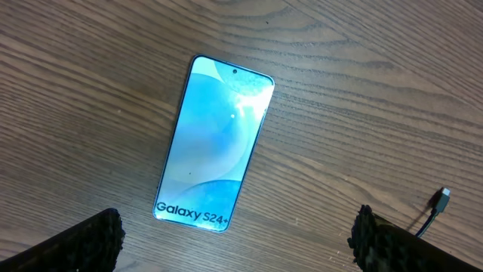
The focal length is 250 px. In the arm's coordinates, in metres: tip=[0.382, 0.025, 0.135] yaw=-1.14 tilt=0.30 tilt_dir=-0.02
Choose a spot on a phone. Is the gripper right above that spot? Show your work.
Phone: pixel (229, 91)
Spot straight below the gripper: (221, 146)
Error right in the image: about 0.008 m
Error up in the image: about 0.050 m
Image right, in the arm's axes = (cos(yaw), sin(yaw)) = (cos(-1.14), sin(-1.14)) = (0.418, -0.909)
Image up, in the arm's axes = (-sin(yaw), cos(yaw)) = (0.909, 0.418)
Move = error right * image right + error up * image up = 0.008 * (0.418, -0.909) + 0.050 * (0.909, 0.418) = (0.049, 0.014) m
Target = tip + move = (0.382, 0.025) + (0.049, 0.014) = (0.431, 0.039) m
Distance to move = sqrt(0.049^2 + 0.014^2) = 0.051 m
Lined up (within 0.02 m)? 0.051 >= 0.02, so no
